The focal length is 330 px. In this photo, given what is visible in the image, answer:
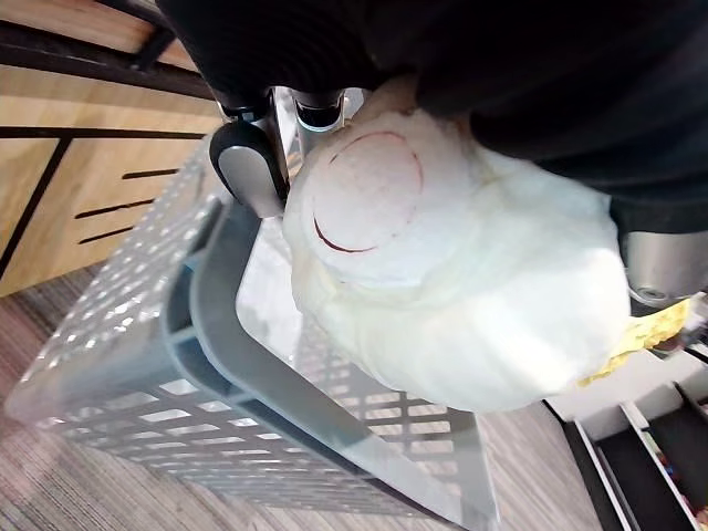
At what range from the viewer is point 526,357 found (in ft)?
0.240

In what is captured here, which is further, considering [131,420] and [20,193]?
[20,193]

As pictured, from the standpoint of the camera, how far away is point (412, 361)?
0.083 metres

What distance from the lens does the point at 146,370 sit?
13.1 centimetres

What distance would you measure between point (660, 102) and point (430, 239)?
42 mm

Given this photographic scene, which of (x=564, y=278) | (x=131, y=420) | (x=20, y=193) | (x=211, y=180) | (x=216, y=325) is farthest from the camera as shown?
(x=20, y=193)

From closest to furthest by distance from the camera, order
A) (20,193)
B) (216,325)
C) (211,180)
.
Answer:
(216,325) < (211,180) < (20,193)

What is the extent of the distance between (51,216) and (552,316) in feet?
2.216

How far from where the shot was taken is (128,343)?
138 mm

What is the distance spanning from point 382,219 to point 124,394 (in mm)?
160

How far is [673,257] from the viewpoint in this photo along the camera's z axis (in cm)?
7.0

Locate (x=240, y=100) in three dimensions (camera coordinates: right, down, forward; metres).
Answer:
(-0.034, -0.048, 0.092)

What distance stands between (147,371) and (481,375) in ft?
0.411

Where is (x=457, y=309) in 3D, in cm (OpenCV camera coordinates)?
(2.1, 0.8, 7.6)

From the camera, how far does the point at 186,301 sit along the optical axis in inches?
4.76

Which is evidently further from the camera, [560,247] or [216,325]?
[216,325]

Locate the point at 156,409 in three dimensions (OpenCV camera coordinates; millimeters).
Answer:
(-102, 66, 166)

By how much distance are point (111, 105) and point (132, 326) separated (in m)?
0.468

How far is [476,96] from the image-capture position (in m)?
0.054

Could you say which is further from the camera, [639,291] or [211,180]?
[211,180]

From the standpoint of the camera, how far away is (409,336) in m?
0.082

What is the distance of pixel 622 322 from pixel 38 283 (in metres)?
0.787

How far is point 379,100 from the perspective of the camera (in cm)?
8.1
